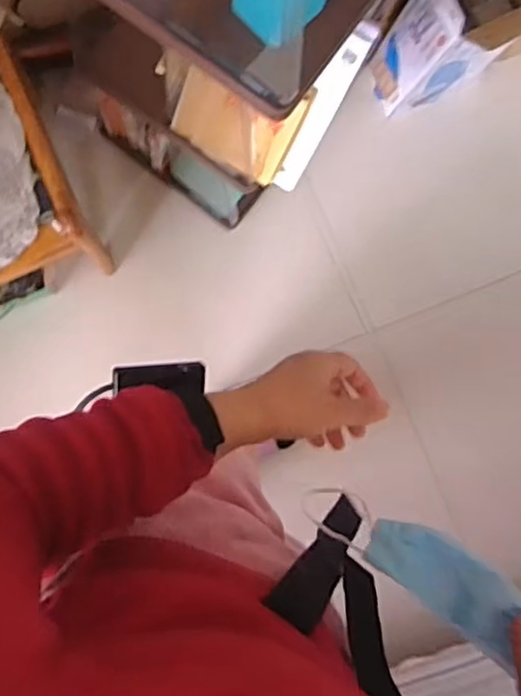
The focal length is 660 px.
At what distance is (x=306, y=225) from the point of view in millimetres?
1404

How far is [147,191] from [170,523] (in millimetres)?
1046

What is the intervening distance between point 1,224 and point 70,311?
500mm

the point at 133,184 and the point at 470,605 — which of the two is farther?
the point at 133,184

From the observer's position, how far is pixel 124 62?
962mm

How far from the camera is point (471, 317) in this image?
187.8 centimetres

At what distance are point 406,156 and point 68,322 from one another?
0.846m

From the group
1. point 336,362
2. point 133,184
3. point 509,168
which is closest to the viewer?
point 336,362

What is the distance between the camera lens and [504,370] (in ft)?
6.228

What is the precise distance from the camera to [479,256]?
180.7cm

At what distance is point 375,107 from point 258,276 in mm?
427

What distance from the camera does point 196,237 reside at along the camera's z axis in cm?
141.9

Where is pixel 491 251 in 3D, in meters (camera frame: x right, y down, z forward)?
(0.577, -0.259, 1.797)

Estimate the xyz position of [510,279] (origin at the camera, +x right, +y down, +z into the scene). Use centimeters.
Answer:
(62.9, -19.0, 183.0)

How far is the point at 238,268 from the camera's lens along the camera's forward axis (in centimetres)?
144.3

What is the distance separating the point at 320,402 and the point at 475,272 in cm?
145.3

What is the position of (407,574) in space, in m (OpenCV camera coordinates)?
(0.095, 0.153, 0.490)

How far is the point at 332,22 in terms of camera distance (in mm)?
756

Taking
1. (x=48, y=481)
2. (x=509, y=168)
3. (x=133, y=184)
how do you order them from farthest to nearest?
(x=509, y=168), (x=133, y=184), (x=48, y=481)

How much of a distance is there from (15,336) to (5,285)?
155mm

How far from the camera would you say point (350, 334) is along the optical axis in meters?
1.444

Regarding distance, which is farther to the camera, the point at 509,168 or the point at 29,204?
the point at 509,168
